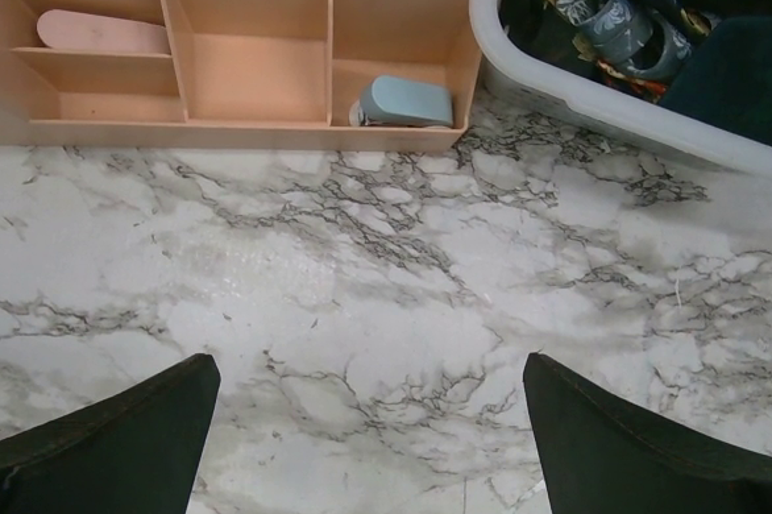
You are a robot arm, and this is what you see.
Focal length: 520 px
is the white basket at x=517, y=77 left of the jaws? No
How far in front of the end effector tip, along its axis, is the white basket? About 6.5 inches
